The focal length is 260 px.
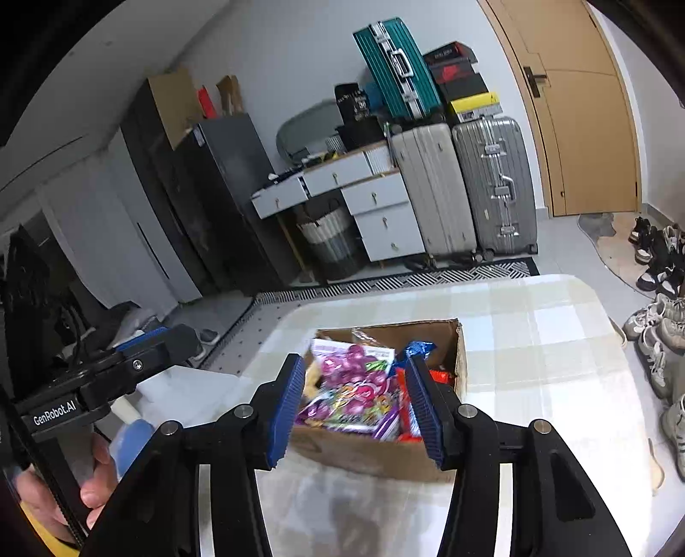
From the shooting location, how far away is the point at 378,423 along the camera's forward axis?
21.0 centimetres

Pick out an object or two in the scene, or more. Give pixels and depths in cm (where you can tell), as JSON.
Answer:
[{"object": "blue wrapper", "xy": [417, 349]}, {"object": "purple packet", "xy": [357, 385], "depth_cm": 25.4}]

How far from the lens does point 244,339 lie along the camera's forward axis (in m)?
1.551

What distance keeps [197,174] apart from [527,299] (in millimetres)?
2055

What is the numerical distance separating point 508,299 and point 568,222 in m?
1.626

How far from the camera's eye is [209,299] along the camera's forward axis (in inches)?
96.12

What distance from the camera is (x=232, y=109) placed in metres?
1.506

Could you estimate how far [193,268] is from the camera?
231.9 centimetres

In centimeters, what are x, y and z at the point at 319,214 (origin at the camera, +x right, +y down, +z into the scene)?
(-23.7, -55.0, 168.6)

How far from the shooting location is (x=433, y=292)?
49.0cm

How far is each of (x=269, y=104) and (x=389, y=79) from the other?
41.31 inches

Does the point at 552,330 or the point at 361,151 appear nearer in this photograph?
the point at 552,330

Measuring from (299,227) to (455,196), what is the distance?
96.0cm

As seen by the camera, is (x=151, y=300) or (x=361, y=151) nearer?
(x=361, y=151)

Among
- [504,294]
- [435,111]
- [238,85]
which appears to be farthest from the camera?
[238,85]

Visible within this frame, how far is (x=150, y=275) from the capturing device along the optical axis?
8.011 feet

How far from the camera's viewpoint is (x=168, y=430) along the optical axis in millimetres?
62

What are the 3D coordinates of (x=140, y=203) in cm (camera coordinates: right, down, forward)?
(-233.8, -101.7, 201.4)
